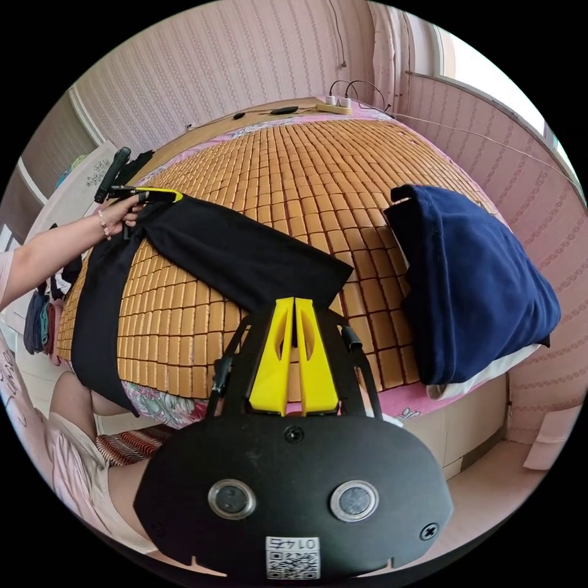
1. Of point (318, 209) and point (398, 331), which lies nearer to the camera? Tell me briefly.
Out of point (318, 209) and point (398, 331), closest to the camera is point (398, 331).
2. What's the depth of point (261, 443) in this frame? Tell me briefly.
Relative to the camera, point (261, 443) sits at a depth of 4.1 cm.
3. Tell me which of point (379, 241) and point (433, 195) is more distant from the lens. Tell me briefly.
Between point (379, 241) and point (433, 195), the greater distance from the camera belongs to point (379, 241).
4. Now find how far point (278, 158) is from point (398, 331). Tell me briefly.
Measured point to point, point (398, 331) and point (278, 158) are 42.6 cm apart.
